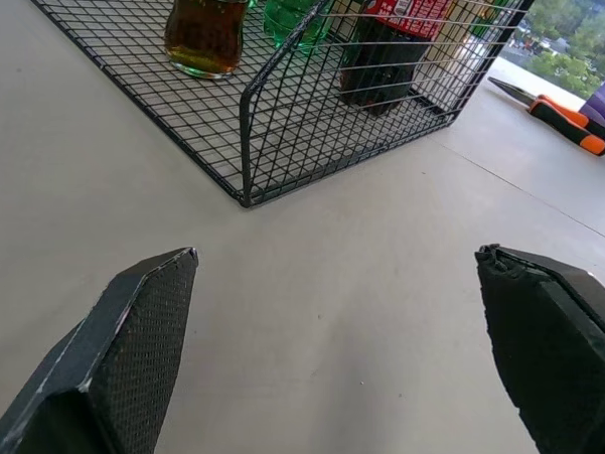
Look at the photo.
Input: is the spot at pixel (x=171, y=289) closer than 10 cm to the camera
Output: Yes
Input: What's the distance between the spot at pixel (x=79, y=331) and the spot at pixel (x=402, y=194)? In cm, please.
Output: 23.1 cm
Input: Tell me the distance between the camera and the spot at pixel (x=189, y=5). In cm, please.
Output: 25.1 cm
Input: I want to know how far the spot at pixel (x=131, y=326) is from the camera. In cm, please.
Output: 6.5 cm
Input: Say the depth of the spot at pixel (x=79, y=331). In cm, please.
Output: 6.3 cm
